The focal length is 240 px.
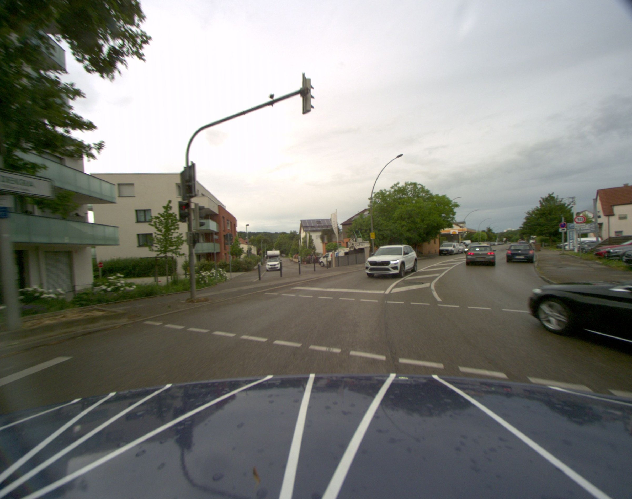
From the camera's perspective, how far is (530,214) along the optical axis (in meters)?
43.5

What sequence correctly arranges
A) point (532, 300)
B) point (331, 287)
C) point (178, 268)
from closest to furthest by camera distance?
point (532, 300) < point (331, 287) < point (178, 268)

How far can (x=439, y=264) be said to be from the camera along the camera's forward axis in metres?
19.3

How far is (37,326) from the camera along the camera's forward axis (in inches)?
201

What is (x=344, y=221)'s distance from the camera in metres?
46.1

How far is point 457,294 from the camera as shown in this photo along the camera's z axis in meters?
8.47

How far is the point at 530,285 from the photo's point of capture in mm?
9930

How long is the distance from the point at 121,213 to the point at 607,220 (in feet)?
255

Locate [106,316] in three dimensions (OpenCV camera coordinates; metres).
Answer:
(-4.88, 1.57, 5.45)

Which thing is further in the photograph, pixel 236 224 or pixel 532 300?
pixel 236 224

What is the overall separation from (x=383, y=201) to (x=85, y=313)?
3102cm

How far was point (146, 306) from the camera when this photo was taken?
7452 millimetres

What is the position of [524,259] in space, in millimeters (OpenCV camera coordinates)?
(15738, 739, 18214)

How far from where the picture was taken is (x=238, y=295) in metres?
8.80

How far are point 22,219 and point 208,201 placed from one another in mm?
19506

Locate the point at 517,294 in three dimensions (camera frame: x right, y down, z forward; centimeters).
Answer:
(699, 155, 834)

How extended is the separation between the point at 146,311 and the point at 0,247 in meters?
10.4

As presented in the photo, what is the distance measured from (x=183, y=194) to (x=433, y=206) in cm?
2884

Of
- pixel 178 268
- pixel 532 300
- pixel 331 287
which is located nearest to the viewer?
pixel 532 300

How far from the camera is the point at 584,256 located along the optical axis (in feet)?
66.3

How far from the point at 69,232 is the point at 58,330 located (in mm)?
11536

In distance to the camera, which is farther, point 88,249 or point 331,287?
point 88,249

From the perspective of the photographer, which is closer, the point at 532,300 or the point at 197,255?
the point at 532,300
